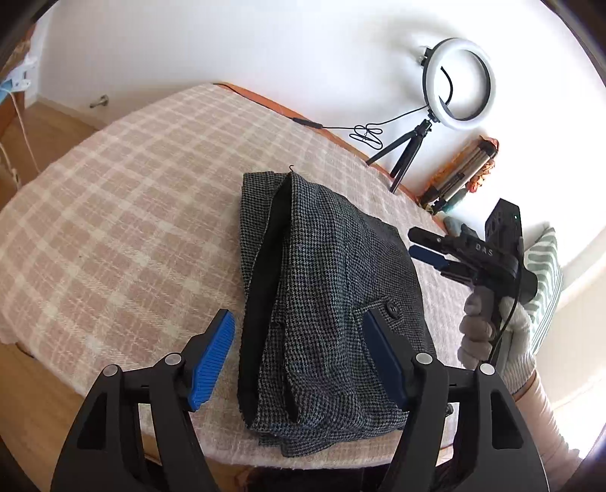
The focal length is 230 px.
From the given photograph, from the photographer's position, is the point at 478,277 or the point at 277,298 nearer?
the point at 277,298

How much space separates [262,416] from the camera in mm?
104

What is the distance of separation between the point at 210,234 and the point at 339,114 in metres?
0.48

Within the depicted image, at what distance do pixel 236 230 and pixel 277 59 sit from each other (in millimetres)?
482

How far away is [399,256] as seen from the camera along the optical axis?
0.849 feet

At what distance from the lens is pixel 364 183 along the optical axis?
427 mm

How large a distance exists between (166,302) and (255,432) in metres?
0.11

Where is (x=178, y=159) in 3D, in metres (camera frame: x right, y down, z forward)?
(-0.135, -0.103, 0.222)

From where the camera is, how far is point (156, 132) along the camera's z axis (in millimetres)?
229

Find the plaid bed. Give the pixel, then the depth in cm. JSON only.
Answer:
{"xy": [125, 234], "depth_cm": 14.8}

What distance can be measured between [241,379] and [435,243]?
0.743 feet

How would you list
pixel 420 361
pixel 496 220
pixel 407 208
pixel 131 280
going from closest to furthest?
pixel 420 361 < pixel 131 280 < pixel 496 220 < pixel 407 208

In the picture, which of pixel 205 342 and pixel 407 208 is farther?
pixel 407 208

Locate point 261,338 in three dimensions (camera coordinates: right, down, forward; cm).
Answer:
(-2.5, 5.9, 14.5)

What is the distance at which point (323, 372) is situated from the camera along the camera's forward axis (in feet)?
0.43

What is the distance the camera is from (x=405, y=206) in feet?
1.64

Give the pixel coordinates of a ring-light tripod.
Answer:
(407, 151)

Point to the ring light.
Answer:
[458,84]

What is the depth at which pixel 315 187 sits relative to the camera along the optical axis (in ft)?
0.65

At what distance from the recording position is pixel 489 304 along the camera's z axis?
0.19 meters
